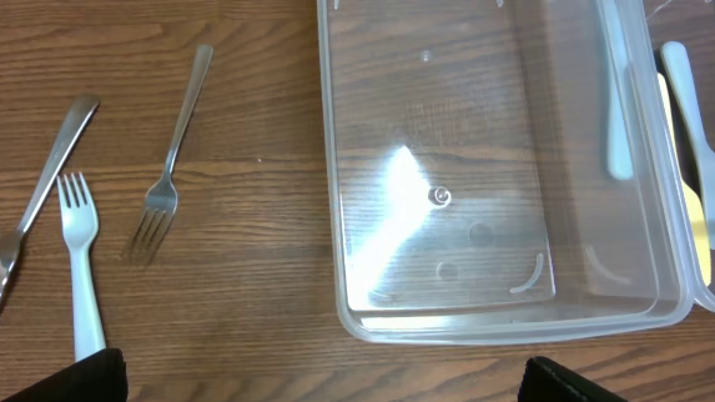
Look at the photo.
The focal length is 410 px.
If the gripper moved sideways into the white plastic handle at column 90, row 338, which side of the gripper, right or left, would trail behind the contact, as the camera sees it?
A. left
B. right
B.
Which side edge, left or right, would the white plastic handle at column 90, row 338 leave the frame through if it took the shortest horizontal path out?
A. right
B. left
B.
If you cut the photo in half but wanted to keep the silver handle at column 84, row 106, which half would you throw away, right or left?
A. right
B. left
A.
